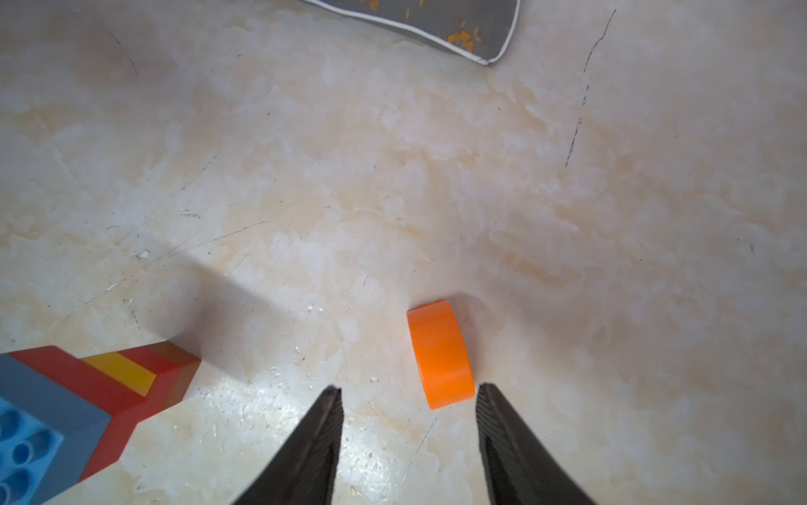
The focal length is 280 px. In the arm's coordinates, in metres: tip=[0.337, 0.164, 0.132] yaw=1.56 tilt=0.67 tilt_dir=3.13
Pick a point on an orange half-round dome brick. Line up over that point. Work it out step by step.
Orange half-round dome brick: at (441, 354)
Going straight down, the gripper lands at: (406, 355)
Error right in the picture ≈ 0.022 m
Error up in the picture ≈ 0.006 m
Picture right, in the arm's axes = (cos(yaw), sin(yaw)) = (cos(1.56), sin(1.56)) = (0.011, 1.000)
Picture up, in the arm's axes = (-sin(yaw), cos(yaw)) = (-1.000, 0.011)
Move = error right * picture right + error up * picture up = 0.022 * (0.011, 1.000) + 0.006 * (-1.000, 0.011) = (-0.006, 0.022) m
Target = tip + move = (0.337, 0.164) + (-0.006, 0.022) = (0.331, 0.186) m
Distance to move = sqrt((-0.006)^2 + 0.022^2) = 0.023 m
Lined up before the move (within 0.02 m)? 0.023 >= 0.02, so no
